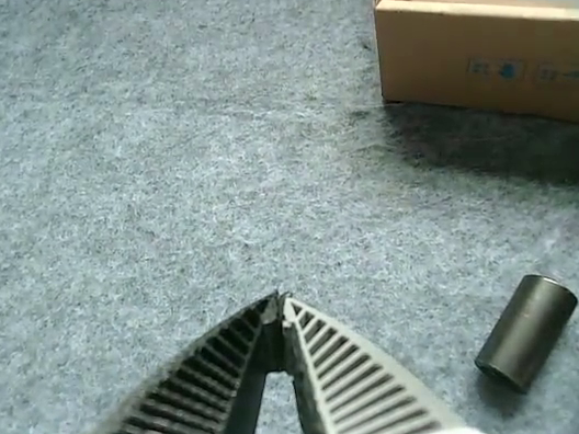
Depth to the spot at column 31, row 414, please.

191 millimetres from the camera.

quick check: the spot at column 264, row 48 or the spot at column 371, row 432 closer to cam?

The closer one is the spot at column 371, row 432.

Depth of the spot at column 67, row 363 from the viewer?

Roughly 196 millimetres from the viewpoint.

Would the spot at column 189, row 246 be more than 300 millimetres from the camera in this shot?

No

Let me know the depth of the spot at column 182, row 187.

About 216 millimetres from the camera.

Depth to the spot at column 7, row 356, please.

About 203 millimetres.

